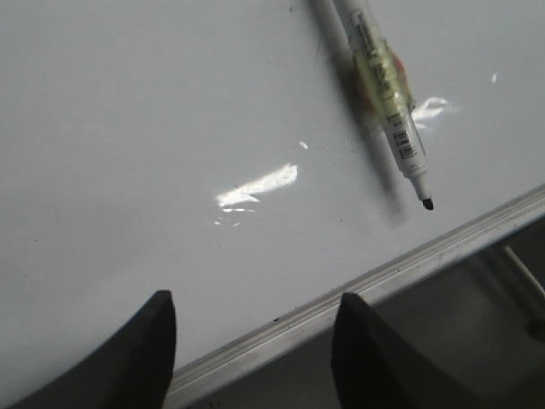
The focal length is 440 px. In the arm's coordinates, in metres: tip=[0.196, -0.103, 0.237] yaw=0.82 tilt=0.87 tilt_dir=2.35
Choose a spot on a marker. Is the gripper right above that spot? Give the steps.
Marker: pixel (385, 100)
Spot straight below the gripper: (233, 382)
Offset right in the image ~ 0.065 m
Offset up in the image ~ 0.121 m
Image right, in the arm's axes = (cos(yaw), sin(yaw)) = (cos(0.82), sin(0.82)) = (0.682, 0.731)
Image up, in the arm's axes = (-sin(yaw), cos(yaw)) = (-0.731, 0.682)
Move = offset right * image right + offset up * image up = 0.065 * (0.682, 0.731) + 0.121 * (-0.731, 0.682) = (-0.044, 0.130) m
Goal = tip + move = (0.196, -0.103) + (-0.044, 0.130) = (0.152, 0.027) m
Length of the move = sqrt((-0.044)**2 + 0.130**2) = 0.137 m
Lined up (within 0.02 m)? 0.137 >= 0.02, so no
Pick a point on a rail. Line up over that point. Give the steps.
Rail: pixel (365, 286)
Spot straight below the gripper: (233, 382)
Offset right in the image ~ 0.073 m
Offset up in the image ~ 0.053 m
Image right, in the arm's axes = (cos(yaw), sin(yaw)) = (cos(0.82), sin(0.82)) = (0.682, 0.731)
Image up, in the arm's axes = (-sin(yaw), cos(yaw)) = (-0.731, 0.682)
Move = offset right * image right + offset up * image up = 0.073 * (0.682, 0.731) + 0.053 * (-0.731, 0.682) = (0.011, 0.090) m
Goal = tip + move = (0.196, -0.103) + (0.011, 0.090) = (0.207, -0.013) m
Length of the move = sqrt(0.011**2 + 0.090**2) = 0.091 m
Lined up to begin with (within 0.02 m)? 0.091 >= 0.02, so no
